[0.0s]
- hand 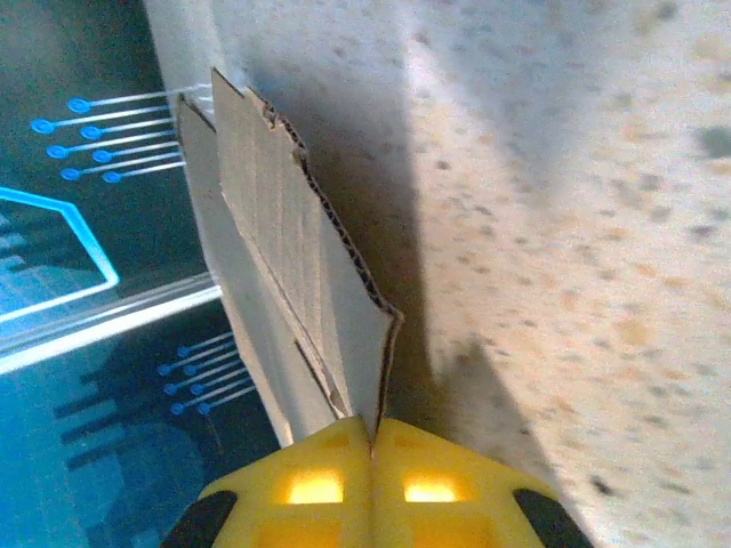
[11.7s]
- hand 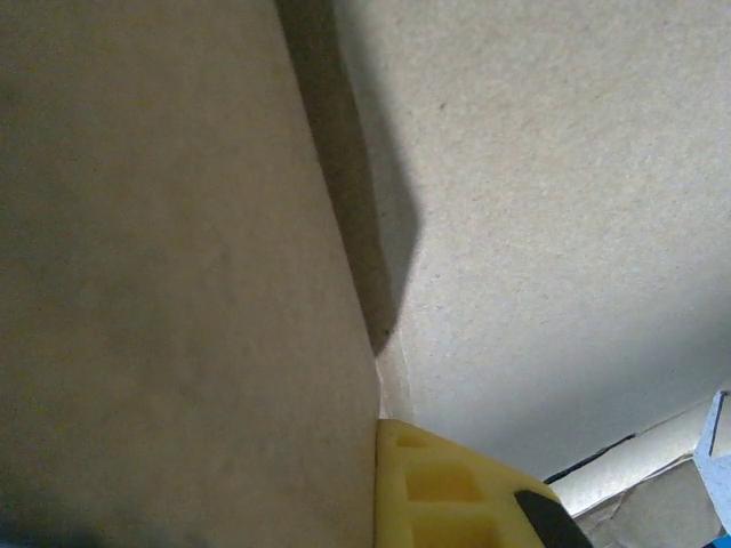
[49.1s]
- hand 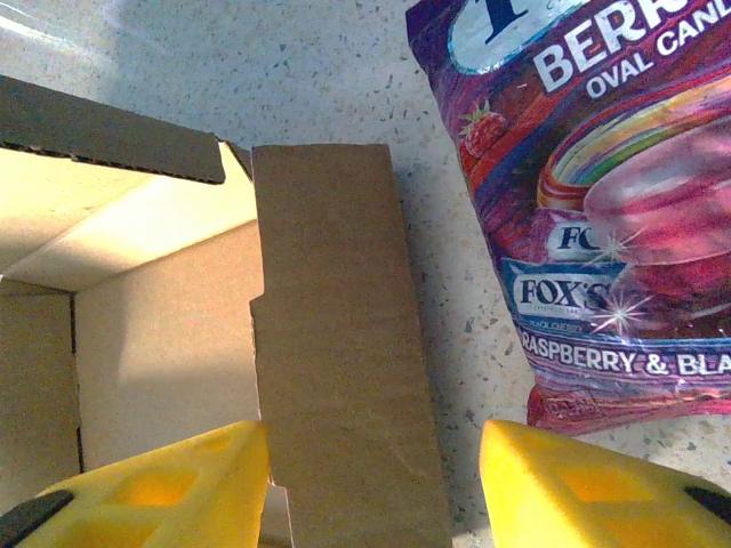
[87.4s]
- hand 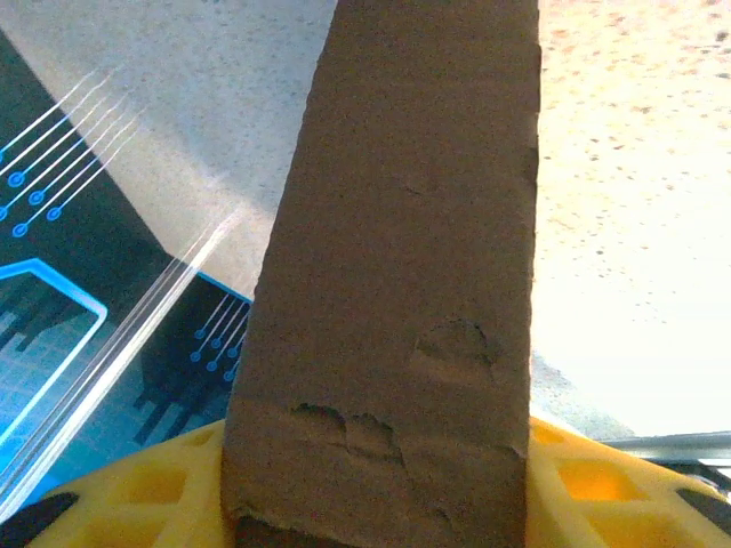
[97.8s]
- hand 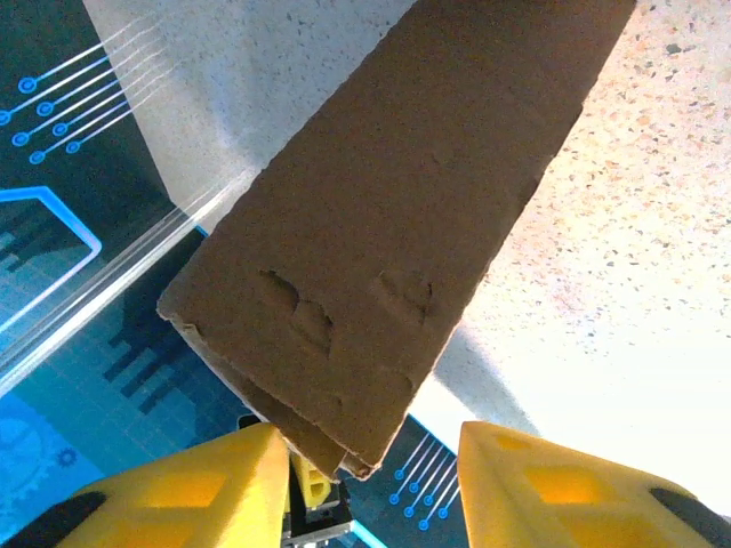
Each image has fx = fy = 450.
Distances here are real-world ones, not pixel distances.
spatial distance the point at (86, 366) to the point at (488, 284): 752 mm
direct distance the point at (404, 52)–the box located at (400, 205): 38 mm
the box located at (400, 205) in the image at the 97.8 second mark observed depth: 93 mm
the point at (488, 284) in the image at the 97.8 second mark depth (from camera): 317 mm
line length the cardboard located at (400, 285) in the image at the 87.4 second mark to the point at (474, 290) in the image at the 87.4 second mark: 13 mm
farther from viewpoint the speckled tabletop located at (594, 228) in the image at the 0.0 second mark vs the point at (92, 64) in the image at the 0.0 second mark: The point at (92, 64) in the image at the 0.0 second mark
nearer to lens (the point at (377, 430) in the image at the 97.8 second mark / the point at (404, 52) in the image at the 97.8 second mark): The point at (377, 430) in the image at the 97.8 second mark
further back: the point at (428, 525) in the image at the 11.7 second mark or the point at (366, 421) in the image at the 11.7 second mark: The point at (366, 421) in the image at the 11.7 second mark
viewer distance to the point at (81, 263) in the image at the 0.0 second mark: 649 mm
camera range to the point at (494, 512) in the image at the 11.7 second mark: 58 mm
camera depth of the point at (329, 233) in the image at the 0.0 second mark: 117 mm
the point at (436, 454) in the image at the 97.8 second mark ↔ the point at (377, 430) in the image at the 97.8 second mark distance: 848 mm
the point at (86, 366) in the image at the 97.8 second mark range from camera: 775 mm
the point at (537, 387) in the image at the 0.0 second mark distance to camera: 84 mm
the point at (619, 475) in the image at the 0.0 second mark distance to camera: 73 mm
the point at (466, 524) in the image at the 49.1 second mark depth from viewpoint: 159 mm
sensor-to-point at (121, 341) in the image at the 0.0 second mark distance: 777 mm
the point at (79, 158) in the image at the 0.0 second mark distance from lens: 498 mm
